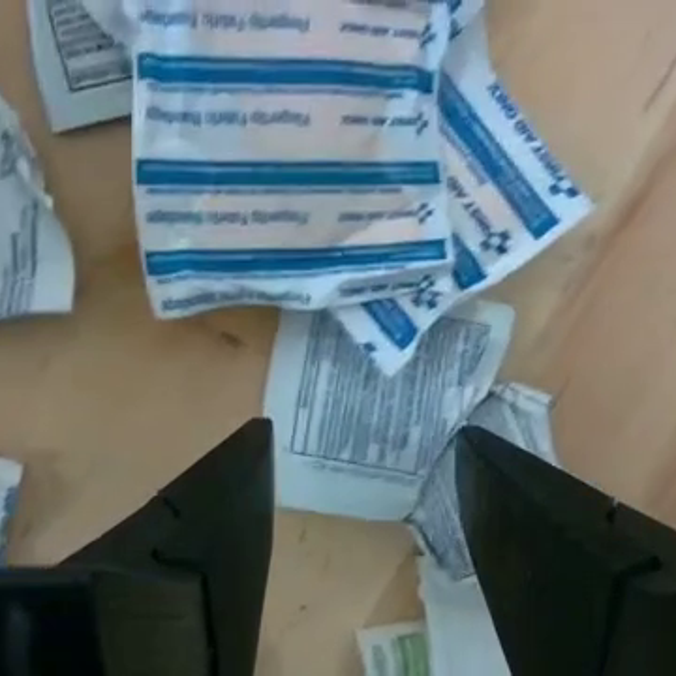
### Gripper pointing at the larger blue-striped packet with under 30 millimeters of offset from its axis? True or false?
false

### After a 10 millimeters push forward along its pointing axis, is the end effector still shy of the larger blue-striped packet? True or false?
true

